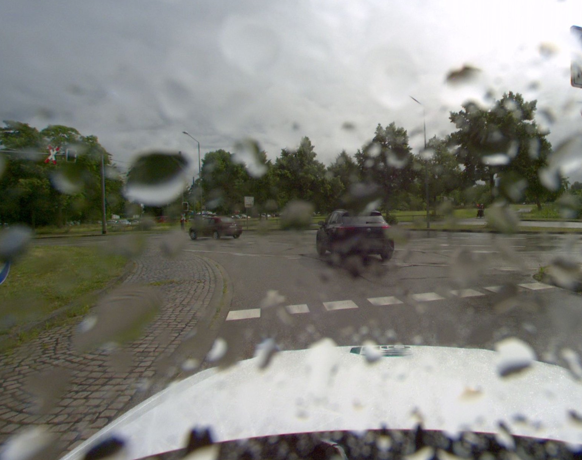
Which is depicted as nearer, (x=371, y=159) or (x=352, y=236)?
(x=352, y=236)

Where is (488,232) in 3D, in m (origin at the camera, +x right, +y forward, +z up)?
(12.75, 21.64, -0.26)

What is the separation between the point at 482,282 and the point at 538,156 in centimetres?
2078

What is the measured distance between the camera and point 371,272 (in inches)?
350

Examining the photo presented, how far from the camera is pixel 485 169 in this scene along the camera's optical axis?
24930 mm

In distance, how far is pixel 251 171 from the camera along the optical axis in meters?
50.2

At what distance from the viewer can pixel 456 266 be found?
860cm

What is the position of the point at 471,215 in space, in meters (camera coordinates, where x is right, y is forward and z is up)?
(21.56, 40.47, 1.60)

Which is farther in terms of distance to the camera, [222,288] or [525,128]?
[525,128]

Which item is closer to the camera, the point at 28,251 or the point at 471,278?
the point at 471,278

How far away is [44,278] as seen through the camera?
31.1 ft

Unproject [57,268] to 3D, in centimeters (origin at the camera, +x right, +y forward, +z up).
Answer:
(-591, 1150, -96)

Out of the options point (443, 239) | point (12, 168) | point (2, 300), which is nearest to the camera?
point (2, 300)

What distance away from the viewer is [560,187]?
44802mm

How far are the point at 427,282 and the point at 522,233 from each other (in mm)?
16967

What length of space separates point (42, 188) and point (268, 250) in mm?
37887

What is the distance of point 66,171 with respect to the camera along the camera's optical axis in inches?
1865

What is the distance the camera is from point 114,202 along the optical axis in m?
68.6

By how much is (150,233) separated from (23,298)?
41.8 metres

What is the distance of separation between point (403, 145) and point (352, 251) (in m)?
25.0

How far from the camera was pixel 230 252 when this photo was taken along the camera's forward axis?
1517cm

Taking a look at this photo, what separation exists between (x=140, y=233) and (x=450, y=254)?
4351 cm

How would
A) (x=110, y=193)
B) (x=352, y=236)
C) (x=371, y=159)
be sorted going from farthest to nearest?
(x=110, y=193)
(x=371, y=159)
(x=352, y=236)
